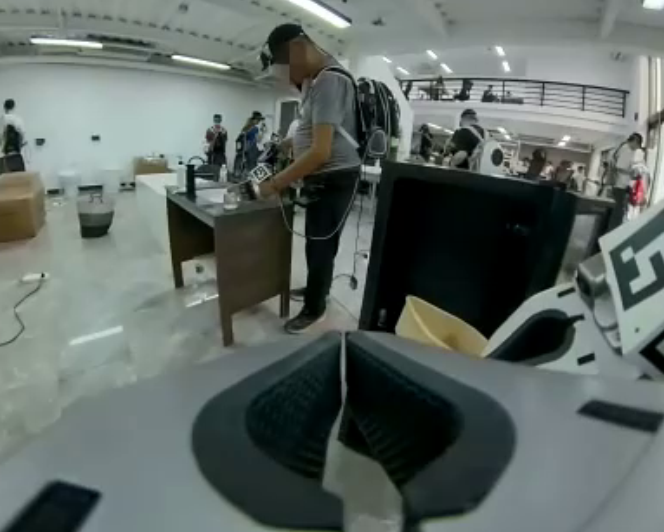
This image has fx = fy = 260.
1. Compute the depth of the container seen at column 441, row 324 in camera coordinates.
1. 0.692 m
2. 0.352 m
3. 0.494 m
2
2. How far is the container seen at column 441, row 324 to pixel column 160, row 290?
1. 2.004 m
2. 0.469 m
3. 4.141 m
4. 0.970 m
1
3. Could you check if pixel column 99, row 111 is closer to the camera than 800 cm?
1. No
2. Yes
2
